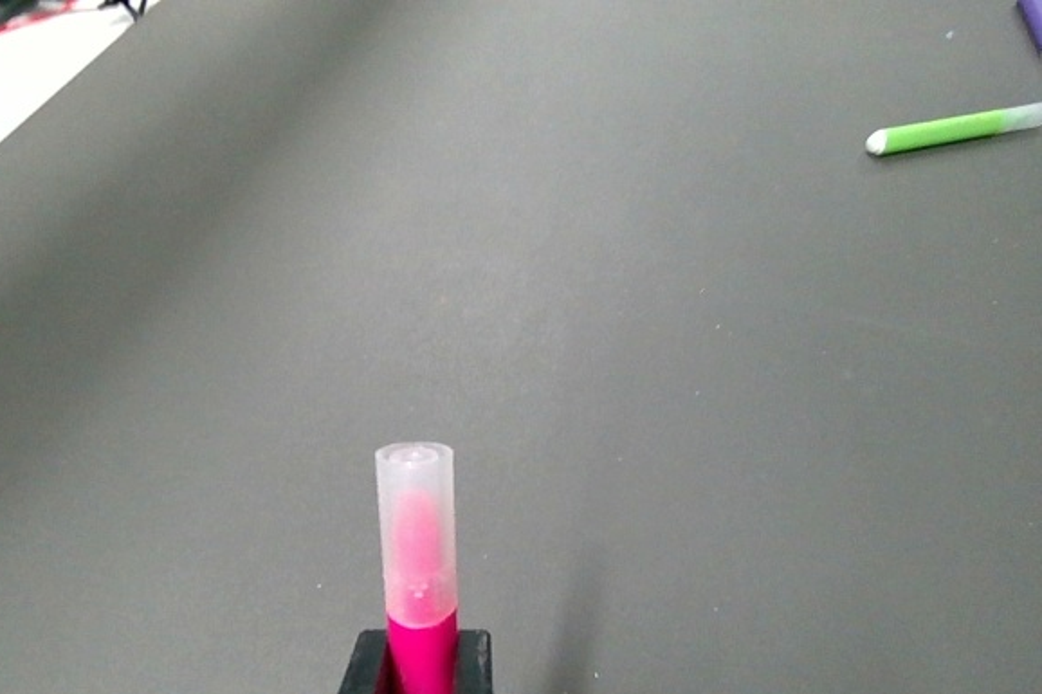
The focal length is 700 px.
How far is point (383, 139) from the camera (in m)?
0.50
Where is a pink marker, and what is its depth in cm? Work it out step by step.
Position in the image: (415, 473)
Edge pixels: (391, 655), (455, 652)
Size in the image = sqrt((455 - 391)^2 + (655 - 652)^2) = 64 px
Real size: about 1.3 cm
Distance = focal length * real size / size in the image = 700 * 1.3 / 64 = 14.2 cm
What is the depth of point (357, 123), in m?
0.51
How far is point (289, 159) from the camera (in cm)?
48.5
